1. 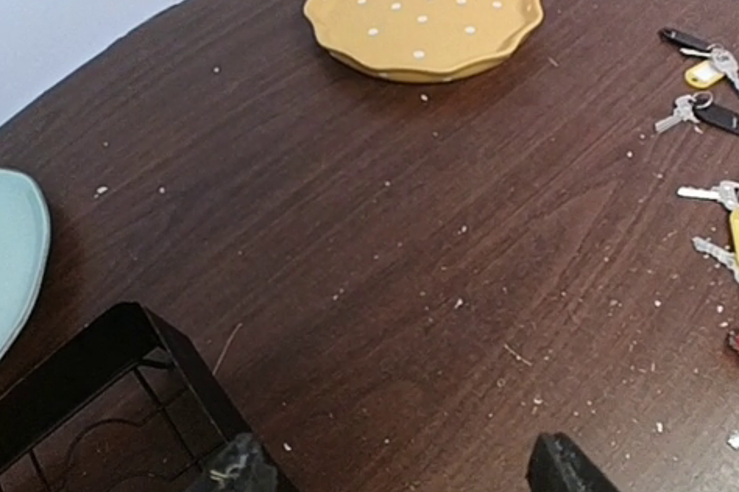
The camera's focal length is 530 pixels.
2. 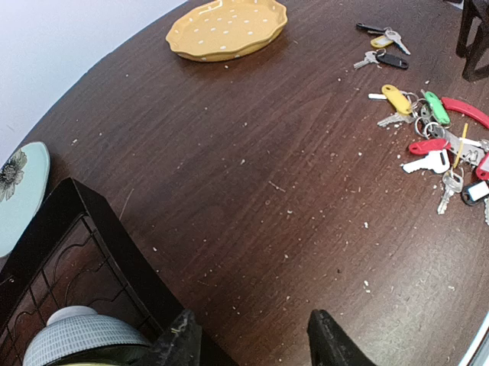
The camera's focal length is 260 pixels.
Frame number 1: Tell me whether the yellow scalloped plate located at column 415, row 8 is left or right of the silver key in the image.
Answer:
Left.
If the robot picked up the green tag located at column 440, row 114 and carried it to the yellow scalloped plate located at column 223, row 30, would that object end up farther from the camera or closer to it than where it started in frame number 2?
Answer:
Farther.
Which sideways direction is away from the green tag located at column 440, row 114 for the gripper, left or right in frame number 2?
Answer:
Left.
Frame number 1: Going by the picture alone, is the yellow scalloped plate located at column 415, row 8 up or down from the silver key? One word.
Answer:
Up.
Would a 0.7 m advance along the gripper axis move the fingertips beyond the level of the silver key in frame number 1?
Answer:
Yep.
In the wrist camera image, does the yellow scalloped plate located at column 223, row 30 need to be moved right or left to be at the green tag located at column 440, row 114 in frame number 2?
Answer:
Right.
